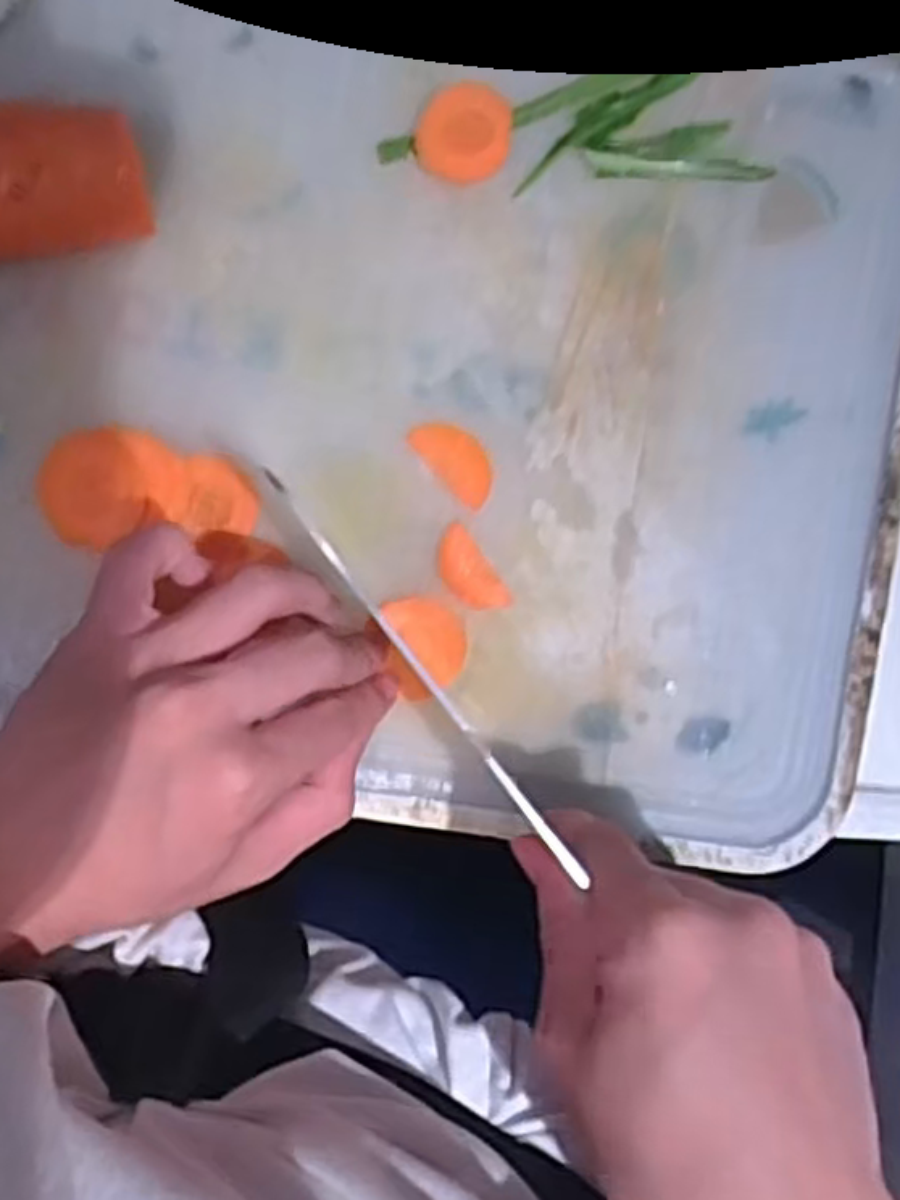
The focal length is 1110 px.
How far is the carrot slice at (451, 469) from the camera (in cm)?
35.9
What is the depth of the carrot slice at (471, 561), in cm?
36.0
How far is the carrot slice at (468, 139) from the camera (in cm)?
35.1
